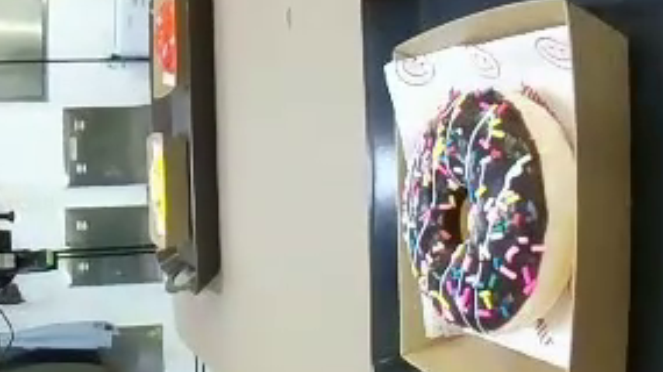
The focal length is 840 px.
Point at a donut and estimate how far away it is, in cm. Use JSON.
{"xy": [492, 168], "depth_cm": 29.1}
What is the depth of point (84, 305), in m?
4.12
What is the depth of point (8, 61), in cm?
392.1
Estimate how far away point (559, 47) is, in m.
0.26
